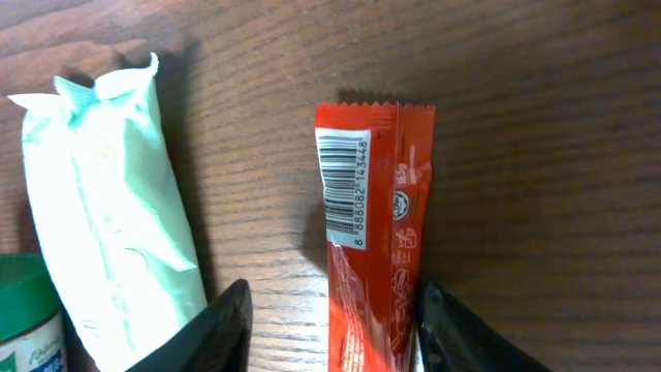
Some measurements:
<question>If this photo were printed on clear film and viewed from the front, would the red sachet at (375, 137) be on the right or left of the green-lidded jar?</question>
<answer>Right</answer>
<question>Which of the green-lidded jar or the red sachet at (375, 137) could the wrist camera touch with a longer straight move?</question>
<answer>The green-lidded jar</answer>
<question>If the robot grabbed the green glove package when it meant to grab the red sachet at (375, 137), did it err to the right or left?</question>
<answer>Left</answer>
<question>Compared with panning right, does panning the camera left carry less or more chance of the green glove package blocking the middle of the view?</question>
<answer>More</answer>
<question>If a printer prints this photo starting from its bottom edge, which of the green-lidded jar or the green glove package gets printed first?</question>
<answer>The green-lidded jar</answer>
